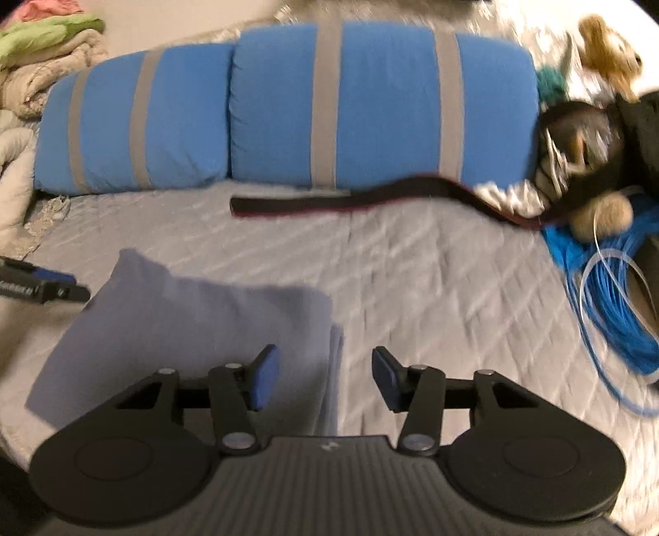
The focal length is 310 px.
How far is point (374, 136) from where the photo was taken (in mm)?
470

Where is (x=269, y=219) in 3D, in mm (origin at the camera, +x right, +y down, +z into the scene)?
(-94, -98, 479)

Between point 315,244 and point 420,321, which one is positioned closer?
point 420,321

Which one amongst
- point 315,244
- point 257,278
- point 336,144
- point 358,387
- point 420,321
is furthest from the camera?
point 336,144

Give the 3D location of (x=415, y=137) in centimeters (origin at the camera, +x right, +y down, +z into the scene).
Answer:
(14.6, -24.0, 46.1)

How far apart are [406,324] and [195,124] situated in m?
0.521

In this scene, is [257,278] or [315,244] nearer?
[257,278]

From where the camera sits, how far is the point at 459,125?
0.441 metres

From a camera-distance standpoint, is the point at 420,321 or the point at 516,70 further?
the point at 516,70

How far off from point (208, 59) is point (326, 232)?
0.451 m

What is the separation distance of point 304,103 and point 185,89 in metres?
0.255

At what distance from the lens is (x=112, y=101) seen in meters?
0.456

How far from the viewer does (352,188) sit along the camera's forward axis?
52.5 cm

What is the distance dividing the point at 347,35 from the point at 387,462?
59.2 cm

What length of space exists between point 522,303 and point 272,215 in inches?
15.24

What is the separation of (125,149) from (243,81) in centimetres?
29.4

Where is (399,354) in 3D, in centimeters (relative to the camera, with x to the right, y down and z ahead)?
(6.6, 6.9, 27.4)

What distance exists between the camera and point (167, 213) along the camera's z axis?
485 millimetres

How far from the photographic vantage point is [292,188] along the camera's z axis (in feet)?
1.772

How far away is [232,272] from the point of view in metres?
0.383

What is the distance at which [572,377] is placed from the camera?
239 mm

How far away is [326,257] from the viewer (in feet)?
1.331

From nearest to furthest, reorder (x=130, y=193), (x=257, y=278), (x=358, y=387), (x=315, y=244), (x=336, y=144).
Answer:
1. (x=358, y=387)
2. (x=257, y=278)
3. (x=315, y=244)
4. (x=336, y=144)
5. (x=130, y=193)
